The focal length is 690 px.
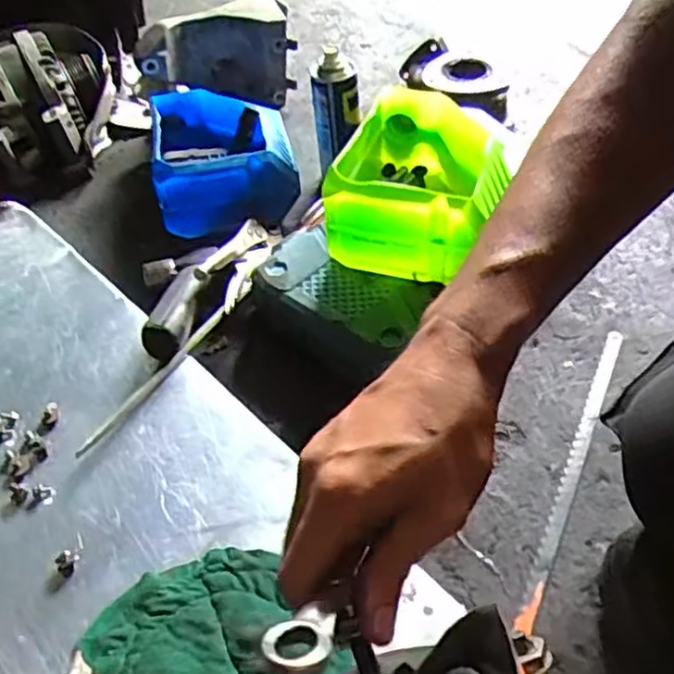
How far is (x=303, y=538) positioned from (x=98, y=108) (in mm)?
776

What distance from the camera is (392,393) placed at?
309 millimetres

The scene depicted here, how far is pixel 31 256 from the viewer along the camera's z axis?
71.3 cm

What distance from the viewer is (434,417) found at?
11.64 inches

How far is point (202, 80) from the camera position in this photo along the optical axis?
936mm

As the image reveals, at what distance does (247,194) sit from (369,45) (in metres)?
0.467

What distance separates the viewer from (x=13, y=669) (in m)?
0.453

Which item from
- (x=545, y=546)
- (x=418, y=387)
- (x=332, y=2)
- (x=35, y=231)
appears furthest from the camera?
(x=332, y=2)

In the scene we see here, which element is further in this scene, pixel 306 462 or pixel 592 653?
pixel 592 653

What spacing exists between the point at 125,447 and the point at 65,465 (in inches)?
1.88

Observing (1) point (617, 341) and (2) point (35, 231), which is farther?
(2) point (35, 231)

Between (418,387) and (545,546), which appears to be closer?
(418,387)

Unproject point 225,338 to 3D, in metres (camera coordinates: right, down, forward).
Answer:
(-0.108, 0.001, 0.667)

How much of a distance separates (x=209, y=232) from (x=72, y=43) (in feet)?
1.126

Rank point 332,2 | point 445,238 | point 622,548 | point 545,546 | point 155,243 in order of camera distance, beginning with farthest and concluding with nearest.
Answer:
point 332,2 > point 155,243 > point 445,238 > point 545,546 > point 622,548

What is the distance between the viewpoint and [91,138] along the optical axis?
2.945 feet

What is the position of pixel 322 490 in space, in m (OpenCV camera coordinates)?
(-0.006, 0.064, 0.289)

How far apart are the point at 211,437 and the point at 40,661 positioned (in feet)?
0.633

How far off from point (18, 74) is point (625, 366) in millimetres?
719

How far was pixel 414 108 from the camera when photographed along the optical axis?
0.684m

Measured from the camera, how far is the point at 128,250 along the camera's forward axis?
810 mm

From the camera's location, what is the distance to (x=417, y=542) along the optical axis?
300 mm

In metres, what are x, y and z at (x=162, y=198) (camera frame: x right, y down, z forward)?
(-0.184, -0.146, 0.729)
